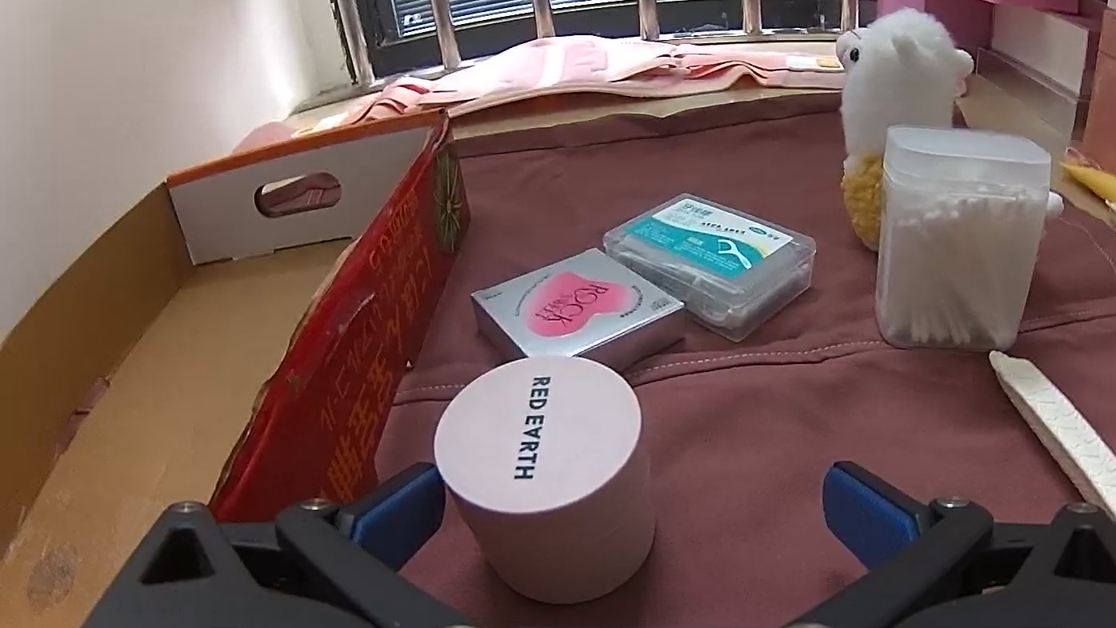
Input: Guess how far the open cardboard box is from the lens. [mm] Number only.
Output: 182
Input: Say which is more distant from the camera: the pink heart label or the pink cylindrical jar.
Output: pink heart label
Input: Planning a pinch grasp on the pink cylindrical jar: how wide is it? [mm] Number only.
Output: 50
